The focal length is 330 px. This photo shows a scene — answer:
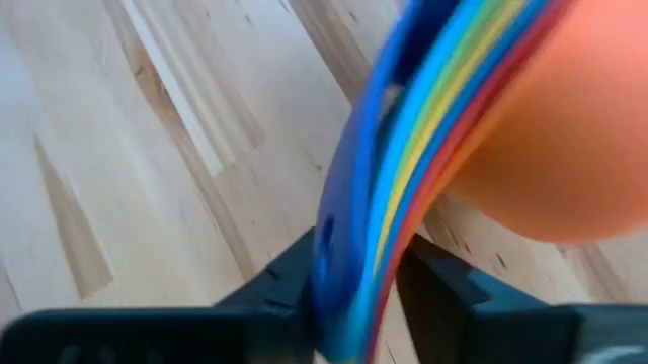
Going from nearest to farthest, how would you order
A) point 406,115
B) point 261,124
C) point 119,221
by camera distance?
1. point 406,115
2. point 261,124
3. point 119,221

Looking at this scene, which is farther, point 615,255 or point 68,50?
point 68,50

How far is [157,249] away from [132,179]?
0.151ft

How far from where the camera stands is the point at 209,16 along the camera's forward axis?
0.614ft

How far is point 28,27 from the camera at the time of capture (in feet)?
0.737

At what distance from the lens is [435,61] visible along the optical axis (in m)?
0.064

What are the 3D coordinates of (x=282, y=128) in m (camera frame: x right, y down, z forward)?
(-0.025, -0.029, 0.175)

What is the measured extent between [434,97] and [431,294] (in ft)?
0.141

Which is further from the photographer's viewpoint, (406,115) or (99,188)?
(99,188)

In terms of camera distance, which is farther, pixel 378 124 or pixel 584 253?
pixel 584 253

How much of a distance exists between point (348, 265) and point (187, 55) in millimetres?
177

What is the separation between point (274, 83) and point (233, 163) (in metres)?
0.049

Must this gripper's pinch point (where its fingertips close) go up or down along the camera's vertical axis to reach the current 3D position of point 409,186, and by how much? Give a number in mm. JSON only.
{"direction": "up", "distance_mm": 18}

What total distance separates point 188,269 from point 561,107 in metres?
0.190

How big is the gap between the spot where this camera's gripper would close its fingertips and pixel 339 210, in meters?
0.043

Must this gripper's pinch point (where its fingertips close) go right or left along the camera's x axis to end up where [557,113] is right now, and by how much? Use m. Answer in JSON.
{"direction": "right", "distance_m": 0.043}

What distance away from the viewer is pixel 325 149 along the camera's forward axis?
0.169 meters

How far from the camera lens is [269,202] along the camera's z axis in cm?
17.7

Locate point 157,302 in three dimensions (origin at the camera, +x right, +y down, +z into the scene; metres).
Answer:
(-0.104, 0.072, 0.196)

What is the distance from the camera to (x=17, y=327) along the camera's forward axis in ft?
0.115

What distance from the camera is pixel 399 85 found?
0.067 meters

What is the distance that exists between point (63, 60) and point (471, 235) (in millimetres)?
273

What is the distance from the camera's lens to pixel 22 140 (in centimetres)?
22.6

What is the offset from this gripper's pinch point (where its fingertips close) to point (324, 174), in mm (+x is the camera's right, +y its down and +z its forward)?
(-13, -23, 60)

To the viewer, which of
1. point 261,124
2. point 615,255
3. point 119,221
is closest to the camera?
point 615,255

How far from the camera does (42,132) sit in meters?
0.221

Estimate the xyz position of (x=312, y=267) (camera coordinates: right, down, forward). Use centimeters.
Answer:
(-0.4, 1.9, 7.5)
